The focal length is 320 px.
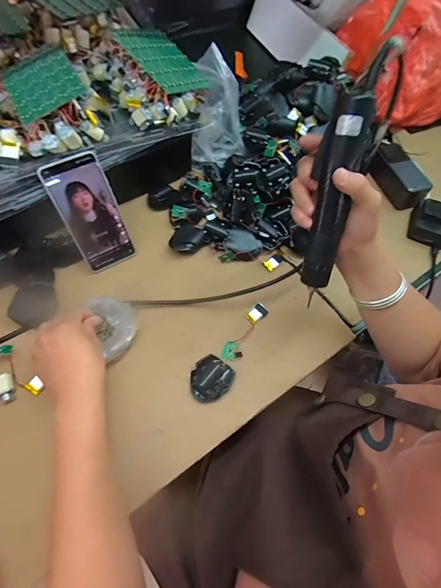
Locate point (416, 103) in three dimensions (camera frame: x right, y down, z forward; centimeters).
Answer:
(42.5, -41.4, 69.7)

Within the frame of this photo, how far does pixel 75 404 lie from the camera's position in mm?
347

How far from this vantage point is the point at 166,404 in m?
0.420

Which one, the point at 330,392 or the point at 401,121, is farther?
the point at 401,121

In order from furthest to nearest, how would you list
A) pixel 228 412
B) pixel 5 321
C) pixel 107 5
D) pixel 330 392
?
pixel 107 5, pixel 5 321, pixel 228 412, pixel 330 392

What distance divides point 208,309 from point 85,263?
0.679 feet

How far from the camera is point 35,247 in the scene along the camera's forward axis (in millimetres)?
522

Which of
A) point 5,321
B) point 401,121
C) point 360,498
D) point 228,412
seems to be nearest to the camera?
point 360,498

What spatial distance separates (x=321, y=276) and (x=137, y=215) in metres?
0.333

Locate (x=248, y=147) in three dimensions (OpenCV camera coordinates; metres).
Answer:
(0.054, -0.278, 0.609)

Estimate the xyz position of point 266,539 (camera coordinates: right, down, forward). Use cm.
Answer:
(4.0, 21.4, 28.0)

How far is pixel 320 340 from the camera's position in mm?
486

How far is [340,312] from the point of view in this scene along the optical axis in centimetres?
51.2

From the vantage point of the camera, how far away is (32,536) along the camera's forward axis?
34.7 centimetres

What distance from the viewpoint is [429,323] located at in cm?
41.2

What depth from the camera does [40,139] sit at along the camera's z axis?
0.406 metres

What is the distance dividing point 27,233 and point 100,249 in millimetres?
127

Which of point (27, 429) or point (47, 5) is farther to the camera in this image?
point (47, 5)

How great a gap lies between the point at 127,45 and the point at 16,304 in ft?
1.339

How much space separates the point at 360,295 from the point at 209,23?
99.6cm

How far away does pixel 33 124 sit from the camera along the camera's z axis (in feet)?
1.308

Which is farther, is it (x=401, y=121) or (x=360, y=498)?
(x=401, y=121)
